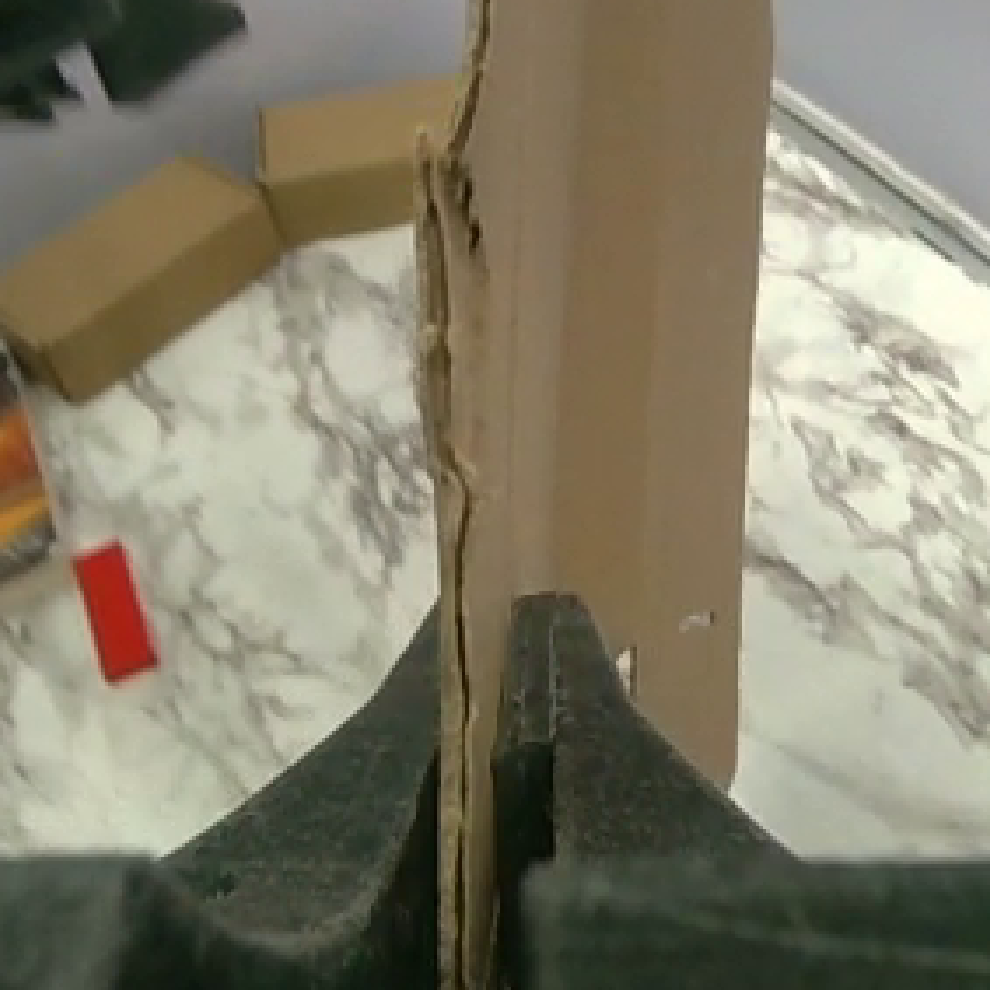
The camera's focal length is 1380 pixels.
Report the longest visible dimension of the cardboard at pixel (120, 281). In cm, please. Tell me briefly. The length of the cardboard at pixel (120, 281) is about 18.8 centimeters.
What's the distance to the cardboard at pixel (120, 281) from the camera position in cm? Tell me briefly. Looking through the camera, the cardboard at pixel (120, 281) is about 87.6 centimeters away.
